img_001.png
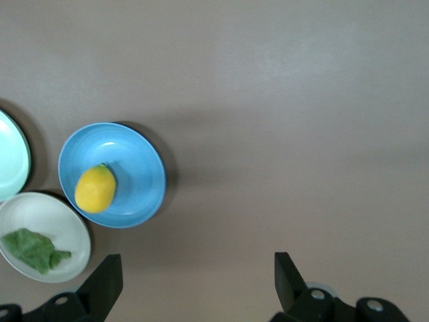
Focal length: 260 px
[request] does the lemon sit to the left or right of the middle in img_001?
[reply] Left
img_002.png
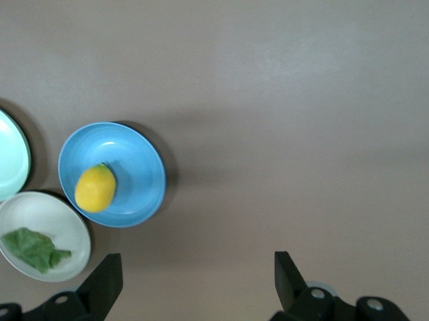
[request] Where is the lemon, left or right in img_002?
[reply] Left
